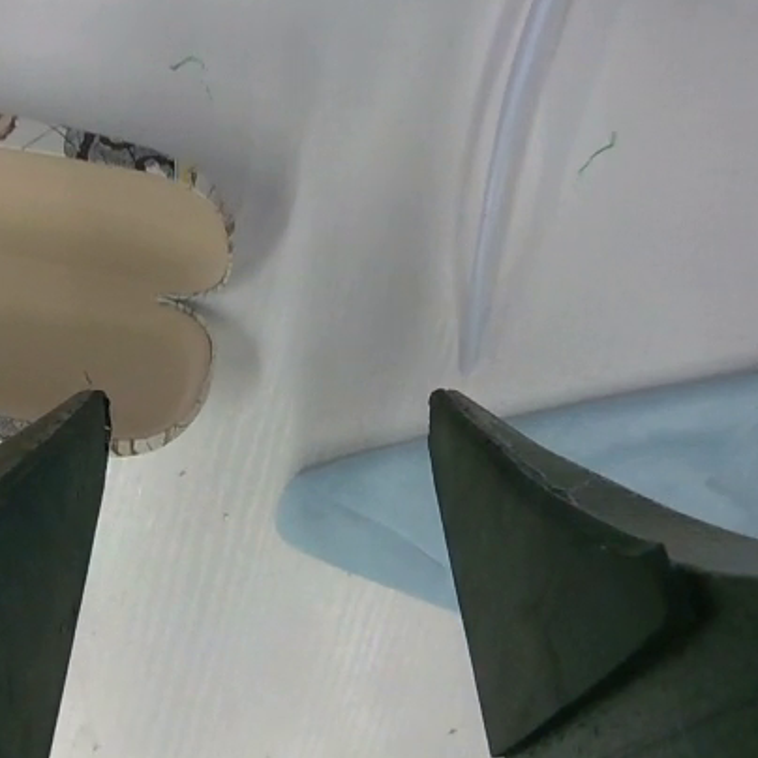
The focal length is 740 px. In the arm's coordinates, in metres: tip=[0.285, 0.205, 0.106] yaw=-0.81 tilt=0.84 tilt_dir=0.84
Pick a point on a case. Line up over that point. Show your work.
Case: at (0, 263)
Going straight down, the gripper lands at: (294, 357)
Error right in the image ≈ -0.100 m
Error up in the image ≈ 0.031 m
Image right, in the arm's axes = (cos(yaw), sin(yaw)) = (cos(-0.81), sin(-0.81)) = (0.689, -0.724)
Image up, in the arm's axes = (-sin(yaw), cos(yaw)) = (0.724, 0.689)
Move = error right · image right + error up · image up = -0.100 · (0.689, -0.724) + 0.031 · (0.724, 0.689) = (-0.046, 0.094) m
Goal = tip + move = (0.285, 0.205) + (-0.046, 0.094) = (0.239, 0.299) m
Length of the move = √((-0.046)² + 0.094²) = 0.105 m
Already lined up (within 0.02 m)? 0.105 ≥ 0.02, so no
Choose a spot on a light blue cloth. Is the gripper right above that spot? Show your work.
Light blue cloth: at (721, 449)
Going straight down, the gripper lands at: (294, 357)
Error right in the image ≈ 0.138 m
Error up in the image ≈ -0.029 m
Image right, in the arm's axes = (cos(yaw), sin(yaw)) = (cos(-0.81), sin(-0.81)) = (0.689, -0.724)
Image up, in the arm's axes = (-sin(yaw), cos(yaw)) = (0.724, 0.689)
Move = error right · image right + error up · image up = 0.138 · (0.689, -0.724) + (-0.029) · (0.724, 0.689) = (0.074, -0.120) m
Goal = tip + move = (0.285, 0.205) + (0.074, -0.120) = (0.359, 0.085) m
Length of the move = √(0.074² + (-0.120)²) = 0.141 m
Lined up (within 0.02 m)? 0.141 ≥ 0.02, so no
